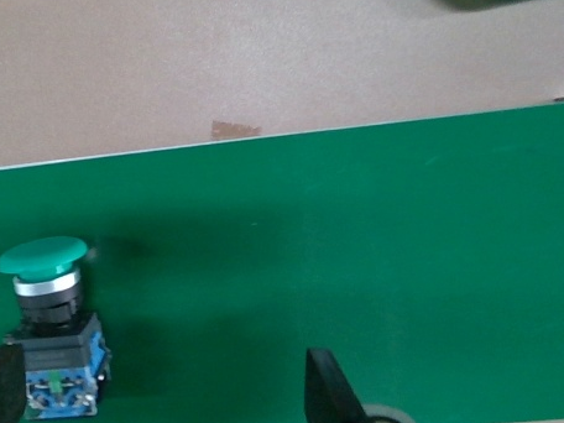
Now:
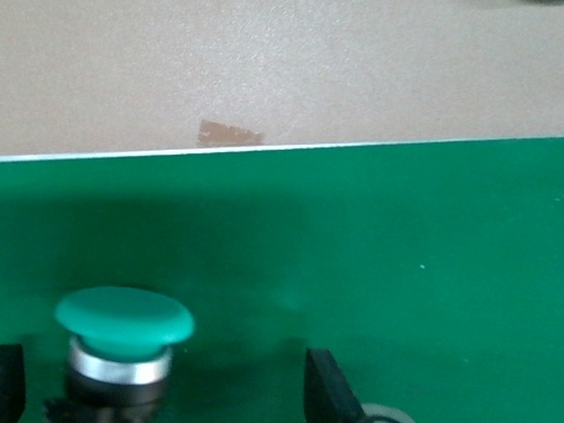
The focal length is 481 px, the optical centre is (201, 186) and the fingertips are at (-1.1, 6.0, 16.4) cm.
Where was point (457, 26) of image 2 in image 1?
[402, 34]
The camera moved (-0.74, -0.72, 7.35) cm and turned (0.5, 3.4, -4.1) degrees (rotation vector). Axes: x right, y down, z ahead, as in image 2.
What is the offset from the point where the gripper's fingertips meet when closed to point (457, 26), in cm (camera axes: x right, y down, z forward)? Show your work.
Match in image 1: (402, 34)
Lens distortion: small
With the camera's turn undone = (402, 34) rotated by (-0.5, -3.4, 4.1) degrees = (379, 55)
Parallax in x = 379 - 457 = -78 px
Pixels from centre = 379 - 201 = 178 px
Depth = (focal length * move right - pixels from centre * move ahead) / parallax = (481 * (-0.74) - 178 * 7.35) / (-78) = (-355.94 - 1308.3) / (-78) = -1664.24 / (-78) = 21.3 cm
Right of the camera = (x - centre x) * depth / focal length = (457 - 201) * 21.3 / 481 = 11.3 cm
Down from the camera = (y - centre y) * depth / focal length = (26 - 186) * 21.3 / 481 = -7.1 cm
From the fingertips = (right, down, depth) - fingertips = (11.3, -7.1, 21.3) - (-1.1, 6.0, 16.4) = (12.4, -13.1, 4.9) cm
Would closing now pinch that exact spot? no
